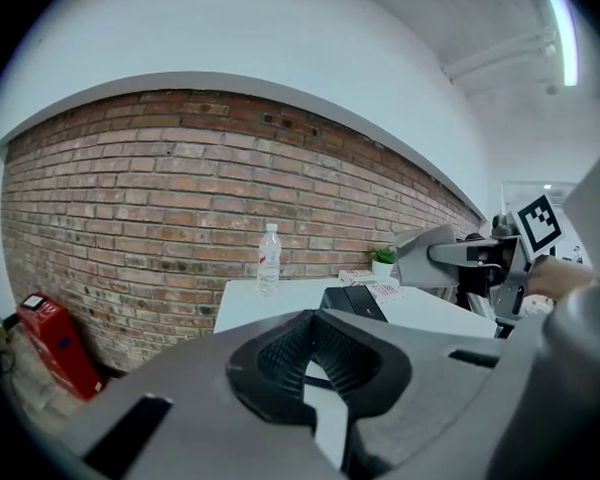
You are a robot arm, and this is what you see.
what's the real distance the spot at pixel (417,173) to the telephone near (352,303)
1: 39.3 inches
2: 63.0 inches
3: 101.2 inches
1
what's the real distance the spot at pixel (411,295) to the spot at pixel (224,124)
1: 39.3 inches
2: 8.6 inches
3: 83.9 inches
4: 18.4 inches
1
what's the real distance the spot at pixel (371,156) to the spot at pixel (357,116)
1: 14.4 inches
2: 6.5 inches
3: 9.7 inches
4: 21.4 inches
3
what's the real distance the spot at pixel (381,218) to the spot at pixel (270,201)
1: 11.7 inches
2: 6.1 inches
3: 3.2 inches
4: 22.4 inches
4
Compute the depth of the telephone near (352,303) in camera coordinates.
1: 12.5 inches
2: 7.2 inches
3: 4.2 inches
1
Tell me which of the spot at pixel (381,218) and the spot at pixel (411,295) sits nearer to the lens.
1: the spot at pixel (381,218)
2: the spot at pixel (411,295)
2
